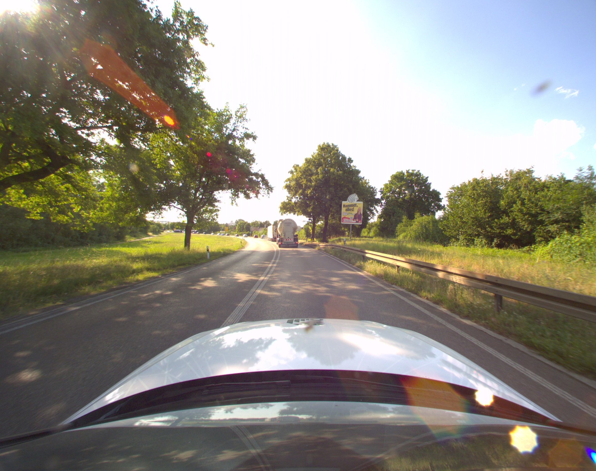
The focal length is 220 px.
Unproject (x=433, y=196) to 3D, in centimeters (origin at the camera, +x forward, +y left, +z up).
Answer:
(4768, -2802, 804)

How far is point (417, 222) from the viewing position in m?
35.8

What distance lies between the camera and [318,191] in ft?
95.3

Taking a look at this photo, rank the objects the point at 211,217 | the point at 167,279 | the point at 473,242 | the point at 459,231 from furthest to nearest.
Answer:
the point at 211,217
the point at 459,231
the point at 473,242
the point at 167,279

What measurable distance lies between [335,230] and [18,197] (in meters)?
42.9

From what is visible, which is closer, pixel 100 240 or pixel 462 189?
pixel 462 189

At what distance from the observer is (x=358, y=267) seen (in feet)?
34.3

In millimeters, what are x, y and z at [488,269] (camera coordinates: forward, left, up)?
(6348, -5320, -994)

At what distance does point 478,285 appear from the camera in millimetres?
4334

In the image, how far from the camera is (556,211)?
12627 mm

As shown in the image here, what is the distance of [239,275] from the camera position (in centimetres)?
894

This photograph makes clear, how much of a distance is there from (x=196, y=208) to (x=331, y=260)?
15.8 meters

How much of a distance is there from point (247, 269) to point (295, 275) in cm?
289

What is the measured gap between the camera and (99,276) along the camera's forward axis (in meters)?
8.56

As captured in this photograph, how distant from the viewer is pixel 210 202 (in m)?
23.5

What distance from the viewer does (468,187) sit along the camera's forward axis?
19936 millimetres

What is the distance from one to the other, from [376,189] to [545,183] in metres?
43.8

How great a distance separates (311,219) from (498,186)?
20.2 meters

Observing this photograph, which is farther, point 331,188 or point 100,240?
point 100,240

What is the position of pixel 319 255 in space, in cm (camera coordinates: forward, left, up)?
(1735, -136, -163)

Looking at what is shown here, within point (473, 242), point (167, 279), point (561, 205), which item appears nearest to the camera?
point (167, 279)

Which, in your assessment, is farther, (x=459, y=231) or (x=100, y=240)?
(x=100, y=240)

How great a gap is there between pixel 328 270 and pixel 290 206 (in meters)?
25.8
